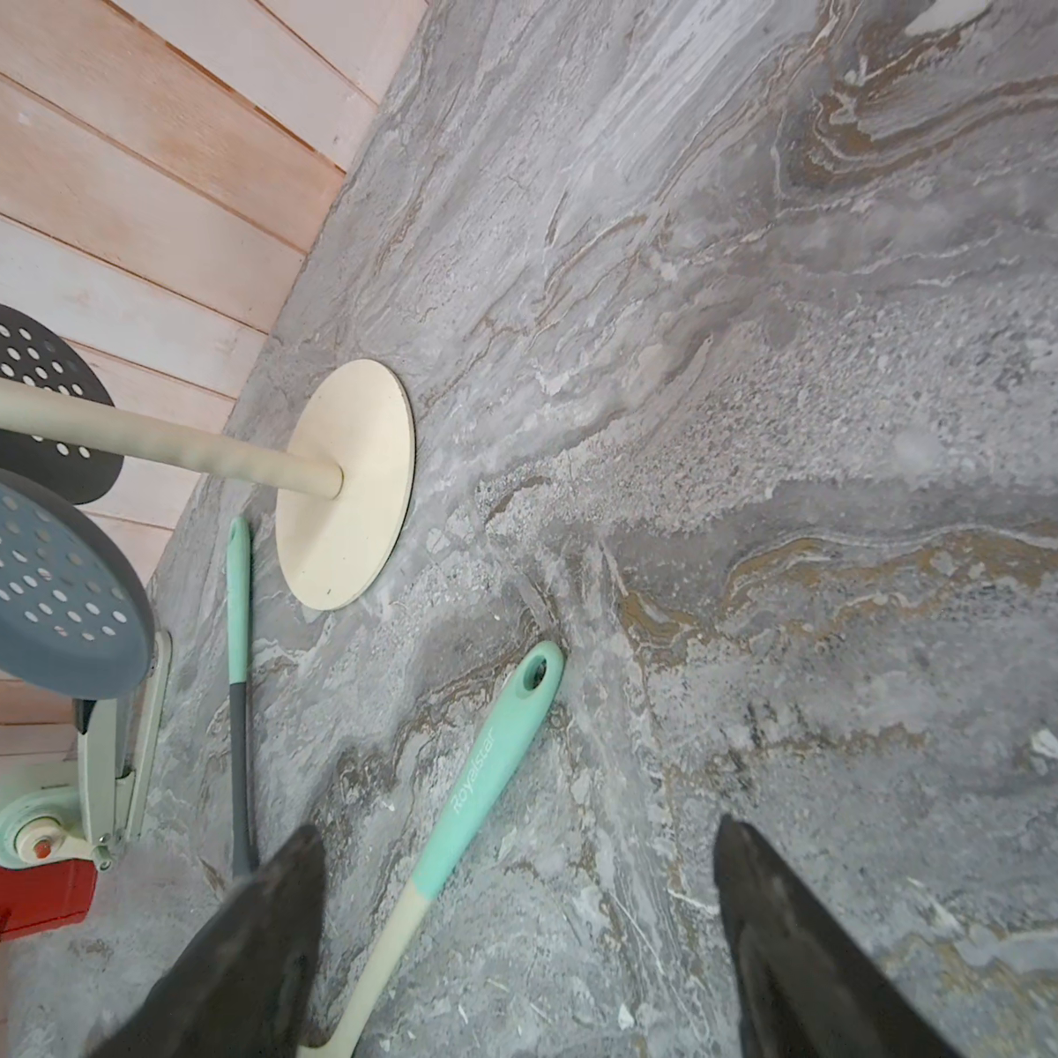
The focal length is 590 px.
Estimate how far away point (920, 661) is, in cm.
15.0
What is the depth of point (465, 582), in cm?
27.0
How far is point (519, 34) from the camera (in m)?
0.31
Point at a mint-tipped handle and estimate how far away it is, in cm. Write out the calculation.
Pixel: (529, 692)
Edge pixels: (419, 890), (556, 645)
Apparent span = sqrt((556 - 419)**2 + (890 - 645)**2) = 281 px
Actual span ~ 11.3 cm
Distance = focal length * actual span / apparent span = 590 * 11.3 / 281 = 23.7 cm
